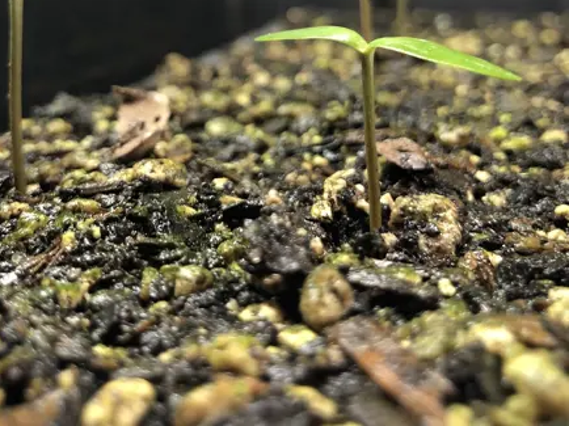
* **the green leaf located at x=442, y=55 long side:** 0.014 m
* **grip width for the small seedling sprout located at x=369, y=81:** 0.025 m
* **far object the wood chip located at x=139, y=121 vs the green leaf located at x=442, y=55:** the wood chip
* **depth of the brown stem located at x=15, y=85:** 0.105 m
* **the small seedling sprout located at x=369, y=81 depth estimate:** 0.094 m
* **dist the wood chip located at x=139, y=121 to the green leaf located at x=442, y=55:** 0.052 m
